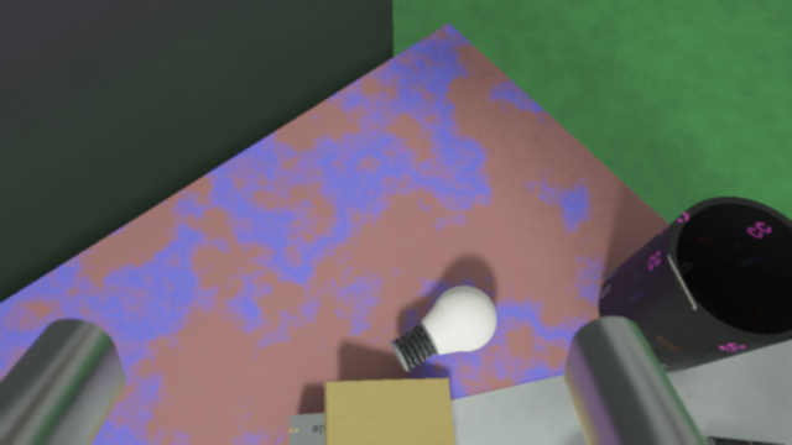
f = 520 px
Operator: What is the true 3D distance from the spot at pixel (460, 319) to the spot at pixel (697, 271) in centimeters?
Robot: Roughly 19.0 cm.
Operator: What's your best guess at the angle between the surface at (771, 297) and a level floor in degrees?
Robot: Roughly 90°.
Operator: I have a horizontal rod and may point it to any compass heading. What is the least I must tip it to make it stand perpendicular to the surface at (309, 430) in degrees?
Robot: Roughly 90°.
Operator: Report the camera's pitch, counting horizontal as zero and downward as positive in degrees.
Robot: Roughly 66°.
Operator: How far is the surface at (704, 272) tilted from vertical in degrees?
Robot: Roughly 0°.
